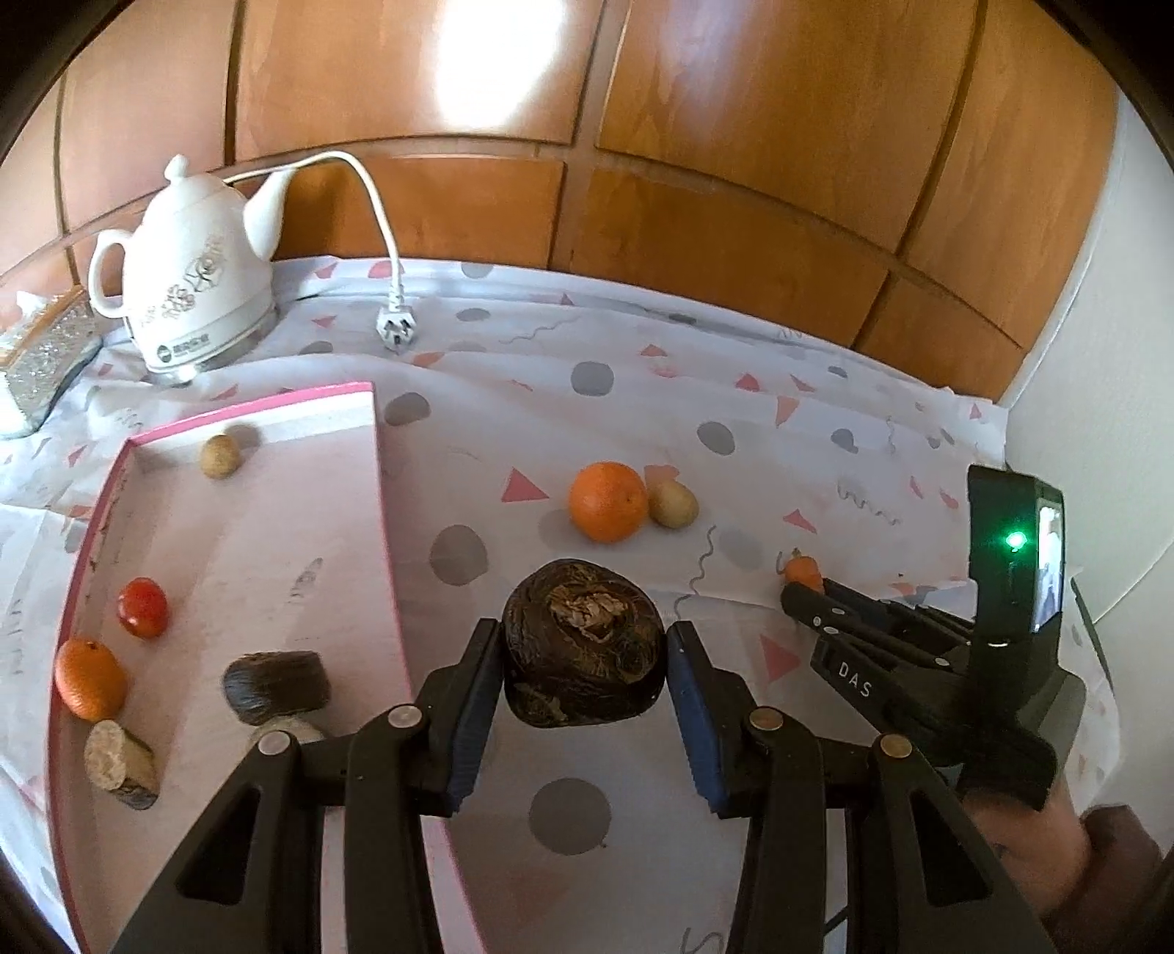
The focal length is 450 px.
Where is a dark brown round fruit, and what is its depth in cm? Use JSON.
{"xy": [584, 643], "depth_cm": 10.1}
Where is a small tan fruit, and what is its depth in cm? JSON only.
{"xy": [221, 456], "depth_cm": 19.3}
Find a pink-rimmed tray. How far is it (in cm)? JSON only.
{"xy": [324, 502], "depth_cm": 20.7}
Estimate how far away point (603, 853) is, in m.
0.132
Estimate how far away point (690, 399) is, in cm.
33.0
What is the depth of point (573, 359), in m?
0.324
